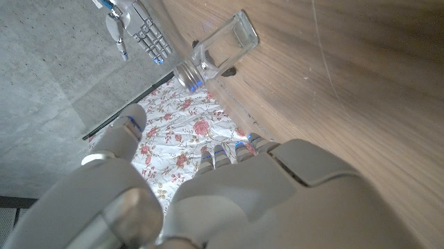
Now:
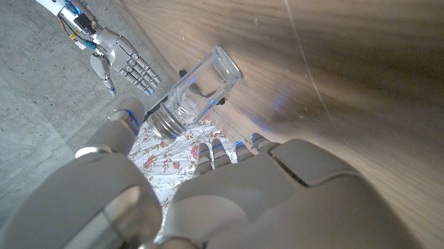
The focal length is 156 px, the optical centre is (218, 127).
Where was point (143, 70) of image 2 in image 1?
[156, 38]
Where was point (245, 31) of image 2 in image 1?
out of view
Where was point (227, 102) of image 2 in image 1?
[238, 72]
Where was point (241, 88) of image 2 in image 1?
[255, 56]
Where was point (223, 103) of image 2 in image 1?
[233, 74]
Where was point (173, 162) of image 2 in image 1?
[175, 135]
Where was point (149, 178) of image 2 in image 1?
[152, 148]
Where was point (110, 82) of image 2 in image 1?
[123, 46]
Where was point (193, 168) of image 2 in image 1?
[194, 142]
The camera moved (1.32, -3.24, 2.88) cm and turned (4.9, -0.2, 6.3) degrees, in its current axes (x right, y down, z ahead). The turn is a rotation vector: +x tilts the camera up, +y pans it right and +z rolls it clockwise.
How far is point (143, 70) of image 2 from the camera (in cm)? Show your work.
Same point in image 1: (156, 38)
Lens distortion: small, but non-square pixels can throw off triangulation
Depth ≈ 51.4 cm
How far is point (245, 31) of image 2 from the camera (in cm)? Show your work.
Same point in image 1: out of view, so can't triangulate
Depth ≈ 10.8 cm
